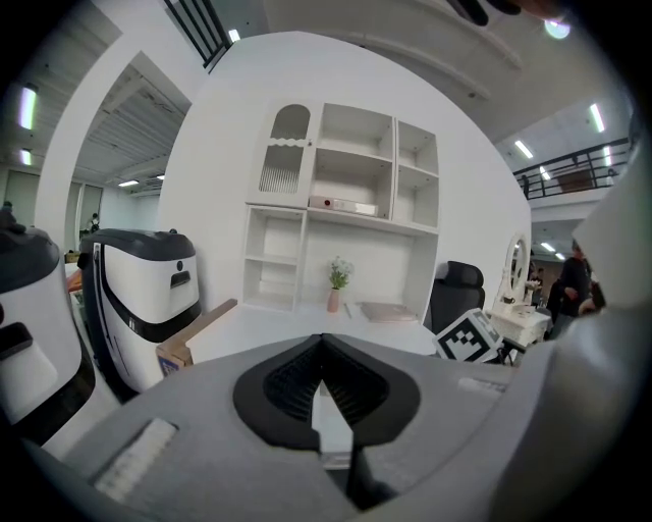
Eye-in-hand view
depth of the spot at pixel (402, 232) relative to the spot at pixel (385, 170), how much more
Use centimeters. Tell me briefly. Looks like 13.1 cm.
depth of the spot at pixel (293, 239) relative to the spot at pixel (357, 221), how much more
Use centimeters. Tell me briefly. Looks like 14.9 cm.
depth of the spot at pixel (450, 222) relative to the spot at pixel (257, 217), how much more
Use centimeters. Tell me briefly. Looks like 16.6 cm.
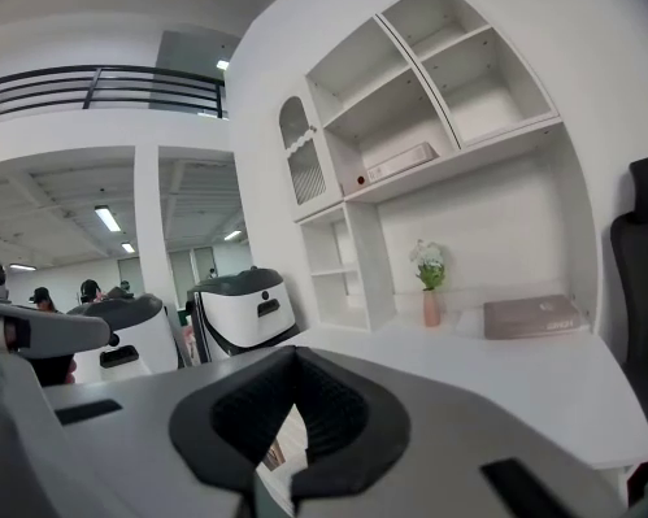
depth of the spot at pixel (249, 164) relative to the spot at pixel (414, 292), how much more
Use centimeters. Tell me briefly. Looks like 79.3 cm.
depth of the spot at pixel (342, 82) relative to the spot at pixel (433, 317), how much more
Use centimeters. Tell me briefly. Looks like 13.3 cm.
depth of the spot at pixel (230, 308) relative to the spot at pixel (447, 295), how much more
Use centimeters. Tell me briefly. Looks like 23.4 cm.
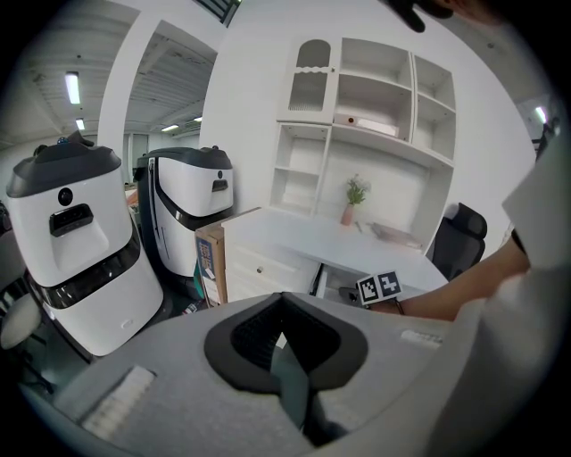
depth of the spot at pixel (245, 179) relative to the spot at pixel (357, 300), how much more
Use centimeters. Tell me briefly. Looks like 79.1 cm.
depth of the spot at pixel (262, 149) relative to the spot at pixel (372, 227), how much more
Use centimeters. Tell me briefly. Looks like 22.1 cm.
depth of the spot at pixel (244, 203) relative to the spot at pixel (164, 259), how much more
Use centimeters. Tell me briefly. Looks like 43.3 cm.
